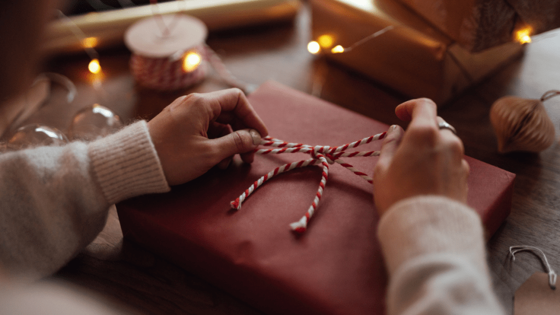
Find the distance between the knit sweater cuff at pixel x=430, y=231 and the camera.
Approximately 0.334 m.
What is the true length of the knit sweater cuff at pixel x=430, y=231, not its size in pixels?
Approximately 0.072 m.
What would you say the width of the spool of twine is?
Approximately 0.095 m.
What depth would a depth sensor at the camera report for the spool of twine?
Approximately 0.610 m.
